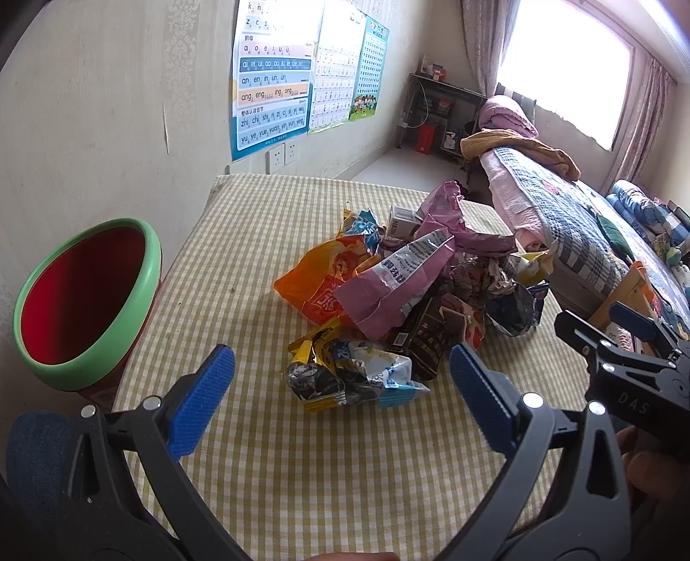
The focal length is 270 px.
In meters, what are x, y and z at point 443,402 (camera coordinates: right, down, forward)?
(0.088, 0.116, 0.200)

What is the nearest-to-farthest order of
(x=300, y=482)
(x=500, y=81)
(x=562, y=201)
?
1. (x=300, y=482)
2. (x=562, y=201)
3. (x=500, y=81)

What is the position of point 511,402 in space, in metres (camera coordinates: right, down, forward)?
(0.051, 0.040, 0.062)

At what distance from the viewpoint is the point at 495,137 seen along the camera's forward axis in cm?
117.7

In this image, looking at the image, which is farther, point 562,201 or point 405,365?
point 562,201

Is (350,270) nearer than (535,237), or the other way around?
(350,270)

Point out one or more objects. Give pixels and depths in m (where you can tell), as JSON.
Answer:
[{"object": "silver-and-blue wrapper", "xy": [384, 367]}, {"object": "checked tablecloth", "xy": [268, 453], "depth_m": 0.154}, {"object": "orange bag", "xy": [321, 280], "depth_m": 0.249}]

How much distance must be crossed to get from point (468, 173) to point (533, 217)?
180.9 centimetres

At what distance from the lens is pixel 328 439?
6.67 inches

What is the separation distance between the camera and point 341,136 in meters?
1.195

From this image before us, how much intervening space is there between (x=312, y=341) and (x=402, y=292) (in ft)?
0.256

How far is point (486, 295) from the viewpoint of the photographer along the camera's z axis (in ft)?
0.801

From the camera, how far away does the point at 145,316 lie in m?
0.201

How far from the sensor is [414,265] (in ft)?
0.711

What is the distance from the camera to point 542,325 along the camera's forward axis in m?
0.277

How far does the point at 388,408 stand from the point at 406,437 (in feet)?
0.097

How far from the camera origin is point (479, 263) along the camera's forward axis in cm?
25.4

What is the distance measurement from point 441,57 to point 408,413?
2.863 meters
